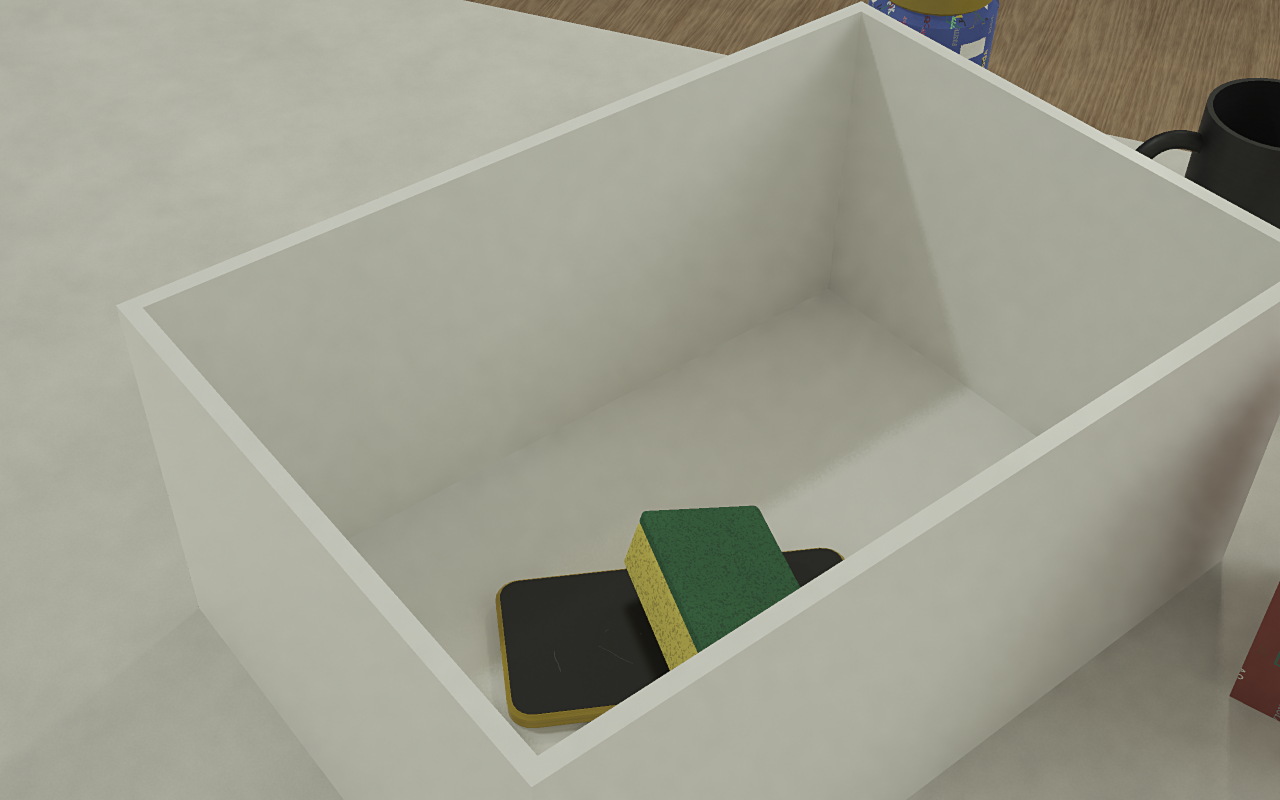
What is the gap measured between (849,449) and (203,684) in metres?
0.318

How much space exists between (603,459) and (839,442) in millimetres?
116

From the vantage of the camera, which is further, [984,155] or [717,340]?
[717,340]

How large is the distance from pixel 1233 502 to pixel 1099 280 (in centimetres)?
11.2

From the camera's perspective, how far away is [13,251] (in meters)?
0.868

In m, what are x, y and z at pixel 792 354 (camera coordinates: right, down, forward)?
(0.079, -0.024, 0.806)

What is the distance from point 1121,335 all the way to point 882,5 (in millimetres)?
248

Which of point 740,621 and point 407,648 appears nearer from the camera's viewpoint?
point 407,648

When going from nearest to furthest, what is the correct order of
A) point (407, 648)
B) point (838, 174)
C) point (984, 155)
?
1. point (407, 648)
2. point (984, 155)
3. point (838, 174)

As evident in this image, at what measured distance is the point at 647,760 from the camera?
17.72 inches

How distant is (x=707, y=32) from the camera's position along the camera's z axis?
249.3 cm

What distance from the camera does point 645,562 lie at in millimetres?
646

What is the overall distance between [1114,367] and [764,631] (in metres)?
0.314

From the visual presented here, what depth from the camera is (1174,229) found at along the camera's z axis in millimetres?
641

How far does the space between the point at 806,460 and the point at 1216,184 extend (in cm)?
26.9

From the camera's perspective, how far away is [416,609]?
26.61 inches

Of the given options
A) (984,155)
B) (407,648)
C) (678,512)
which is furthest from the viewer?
(984,155)

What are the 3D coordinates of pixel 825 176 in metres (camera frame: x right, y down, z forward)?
(0.094, -0.114, 0.789)

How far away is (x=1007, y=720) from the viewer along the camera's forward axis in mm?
637

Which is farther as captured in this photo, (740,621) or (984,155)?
(984,155)

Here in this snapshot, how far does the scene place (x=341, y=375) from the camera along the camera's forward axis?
64.7 cm

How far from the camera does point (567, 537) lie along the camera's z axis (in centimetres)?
70.8

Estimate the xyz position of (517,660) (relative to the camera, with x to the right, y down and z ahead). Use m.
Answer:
(-0.051, 0.109, 0.646)
